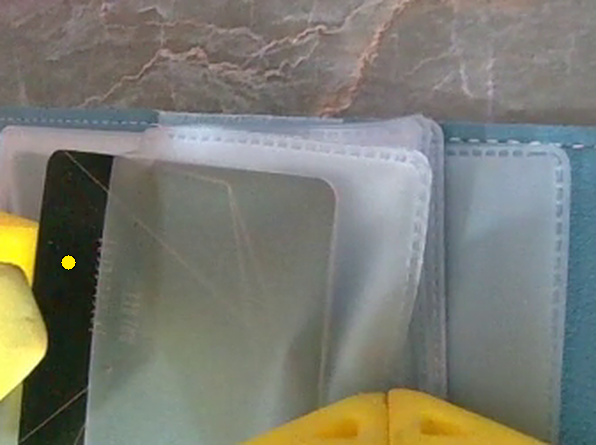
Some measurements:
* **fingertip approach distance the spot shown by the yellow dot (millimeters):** 25
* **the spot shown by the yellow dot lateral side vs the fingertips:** left
